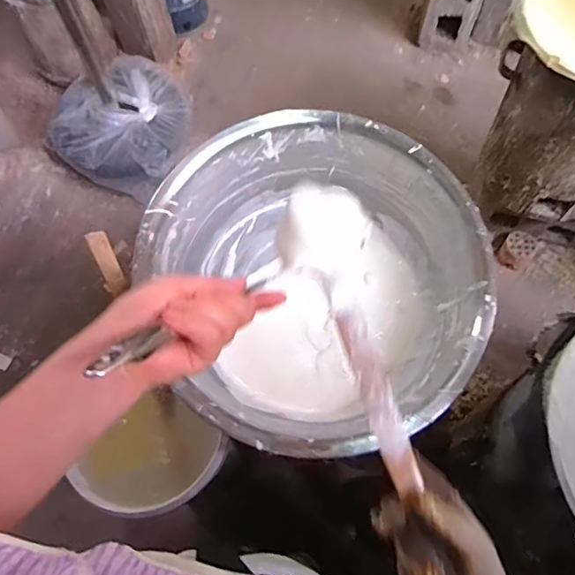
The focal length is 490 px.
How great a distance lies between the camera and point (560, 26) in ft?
3.297

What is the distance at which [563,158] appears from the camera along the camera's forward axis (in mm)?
1180

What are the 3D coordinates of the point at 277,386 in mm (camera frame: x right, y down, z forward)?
(-16, 177, 888)

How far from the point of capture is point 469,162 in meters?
1.770

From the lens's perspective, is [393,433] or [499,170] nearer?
[393,433]

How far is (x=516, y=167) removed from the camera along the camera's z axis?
1.319 m

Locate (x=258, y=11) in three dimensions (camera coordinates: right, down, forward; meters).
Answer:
(-0.123, -1.180, 2.096)

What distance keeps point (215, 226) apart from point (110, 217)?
3.028 feet

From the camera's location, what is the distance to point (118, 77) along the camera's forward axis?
1.769 meters

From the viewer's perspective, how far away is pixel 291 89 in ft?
6.287

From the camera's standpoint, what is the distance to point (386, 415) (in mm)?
481

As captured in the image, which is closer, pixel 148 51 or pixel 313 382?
pixel 313 382

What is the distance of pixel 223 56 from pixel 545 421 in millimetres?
1893

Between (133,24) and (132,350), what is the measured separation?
6.191 ft

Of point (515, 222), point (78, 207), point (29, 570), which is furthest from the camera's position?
point (78, 207)

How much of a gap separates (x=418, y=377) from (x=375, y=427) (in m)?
0.375

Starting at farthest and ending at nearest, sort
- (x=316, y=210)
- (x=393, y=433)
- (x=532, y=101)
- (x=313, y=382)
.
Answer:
(x=532, y=101) > (x=313, y=382) > (x=316, y=210) > (x=393, y=433)

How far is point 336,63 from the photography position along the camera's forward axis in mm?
1962

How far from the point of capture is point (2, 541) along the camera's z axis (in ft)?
0.871

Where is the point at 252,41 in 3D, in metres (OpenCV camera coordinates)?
(-0.145, -1.019, 2.035)

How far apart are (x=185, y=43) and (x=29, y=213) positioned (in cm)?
92.8

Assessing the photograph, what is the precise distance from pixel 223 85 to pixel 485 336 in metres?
1.584

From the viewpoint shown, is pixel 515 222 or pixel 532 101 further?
pixel 515 222
